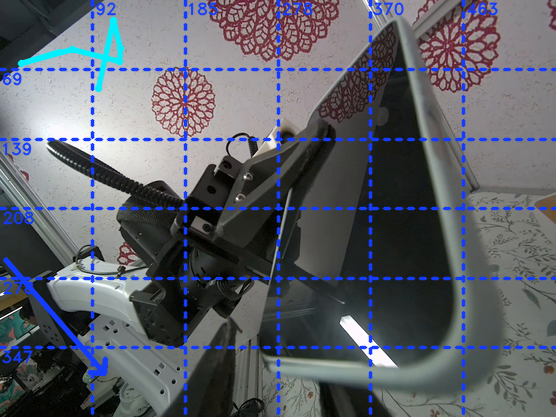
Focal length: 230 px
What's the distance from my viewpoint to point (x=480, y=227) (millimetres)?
519
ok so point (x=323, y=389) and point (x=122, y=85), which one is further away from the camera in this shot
point (x=122, y=85)
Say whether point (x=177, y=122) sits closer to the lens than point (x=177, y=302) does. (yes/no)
No.
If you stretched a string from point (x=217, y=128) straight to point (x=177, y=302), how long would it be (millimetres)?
516
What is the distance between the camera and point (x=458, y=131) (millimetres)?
635
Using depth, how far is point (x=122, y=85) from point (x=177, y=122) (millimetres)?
161
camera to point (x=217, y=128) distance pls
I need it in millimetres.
638
